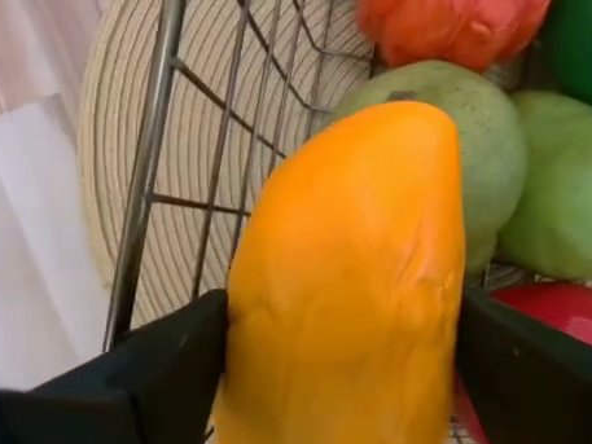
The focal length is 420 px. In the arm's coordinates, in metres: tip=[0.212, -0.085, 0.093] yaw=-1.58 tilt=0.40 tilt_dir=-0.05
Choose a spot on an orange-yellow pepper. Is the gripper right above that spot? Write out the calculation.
Orange-yellow pepper: at (347, 281)
Where the gripper would land: (335, 305)
Offset right in the image ~ -0.001 m
Offset up in the image ~ 0.008 m
Image right, in the arm's axes = (cos(yaw), sin(yaw)) = (cos(-1.58), sin(-1.58)) = (-0.009, -1.000)
Image up, in the arm's axes = (-sin(yaw), cos(yaw)) = (1.000, -0.009)
Move = offset right * image right + offset up * image up = -0.001 * (-0.009, -1.000) + 0.008 * (1.000, -0.009) = (0.008, 0.001) m
Goal = tip + move = (0.212, -0.085) + (0.008, 0.001) = (0.220, -0.084) m
Length of the move = sqrt(0.008**2 + 0.001**2) = 0.008 m
Lined up (within 0.02 m)? 0.008 < 0.02, so yes
